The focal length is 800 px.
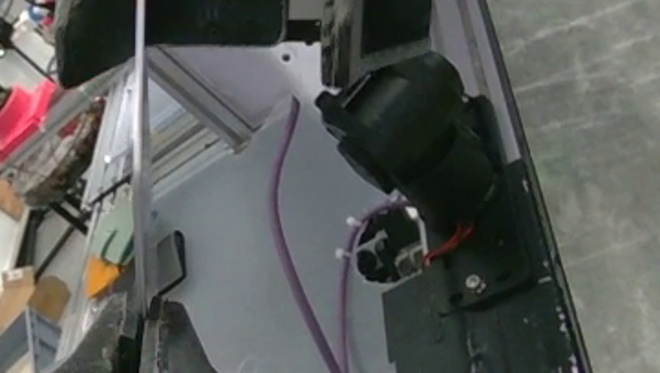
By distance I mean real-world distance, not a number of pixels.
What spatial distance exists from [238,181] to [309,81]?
134mm

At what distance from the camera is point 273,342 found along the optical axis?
0.67 meters

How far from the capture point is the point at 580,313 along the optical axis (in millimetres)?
513

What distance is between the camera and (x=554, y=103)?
25.15 inches

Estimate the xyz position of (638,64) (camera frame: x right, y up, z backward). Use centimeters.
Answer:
(21.3, 8.5, -61.0)

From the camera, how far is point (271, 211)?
78.0cm

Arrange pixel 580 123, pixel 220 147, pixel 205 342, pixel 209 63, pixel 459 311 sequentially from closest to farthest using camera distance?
pixel 459 311, pixel 580 123, pixel 205 342, pixel 209 63, pixel 220 147

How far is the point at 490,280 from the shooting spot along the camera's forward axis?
55.8 centimetres

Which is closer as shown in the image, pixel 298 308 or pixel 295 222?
pixel 298 308

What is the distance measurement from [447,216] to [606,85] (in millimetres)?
149

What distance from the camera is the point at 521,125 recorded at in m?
0.65

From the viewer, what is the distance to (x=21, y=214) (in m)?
3.15

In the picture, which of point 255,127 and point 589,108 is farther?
point 255,127

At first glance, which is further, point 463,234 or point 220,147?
point 220,147

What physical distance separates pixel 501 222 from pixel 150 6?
1.357ft

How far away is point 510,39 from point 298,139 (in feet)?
0.77

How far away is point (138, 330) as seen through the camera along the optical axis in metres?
0.11

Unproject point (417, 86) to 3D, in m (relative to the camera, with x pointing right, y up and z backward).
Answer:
(0.053, 0.063, -0.528)

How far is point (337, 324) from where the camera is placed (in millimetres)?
634

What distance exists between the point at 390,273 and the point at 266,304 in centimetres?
13.6

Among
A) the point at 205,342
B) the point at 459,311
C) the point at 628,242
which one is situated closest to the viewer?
the point at 628,242

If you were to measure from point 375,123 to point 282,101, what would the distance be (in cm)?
39.9

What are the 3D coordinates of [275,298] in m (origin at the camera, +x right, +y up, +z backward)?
(-0.051, -0.100, -0.705)
